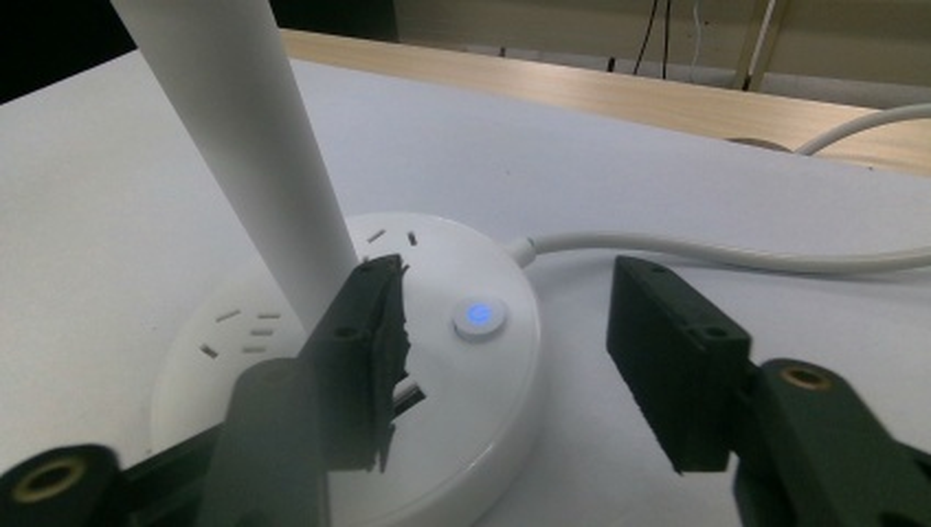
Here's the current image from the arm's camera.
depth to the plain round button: 13.8 cm.
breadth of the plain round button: 1.5 cm.
